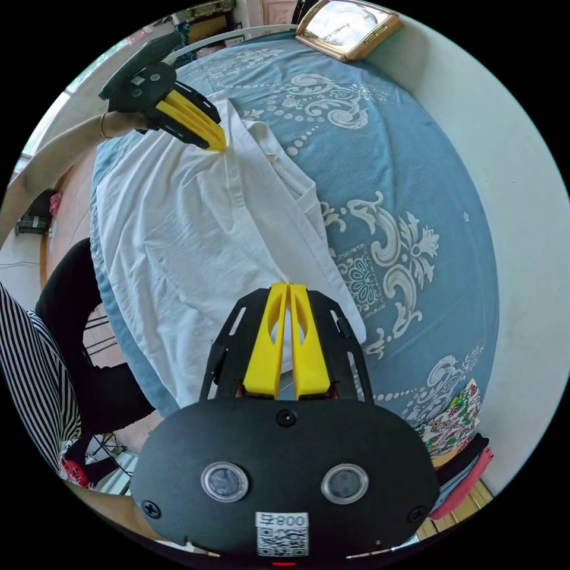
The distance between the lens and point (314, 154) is 10.8 inches.
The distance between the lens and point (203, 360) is 12.2 inches.
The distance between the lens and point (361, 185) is 11.0 inches.
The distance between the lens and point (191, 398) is 12.0 inches.
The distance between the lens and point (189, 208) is 11.2 inches.
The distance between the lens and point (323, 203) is 11.4 inches.
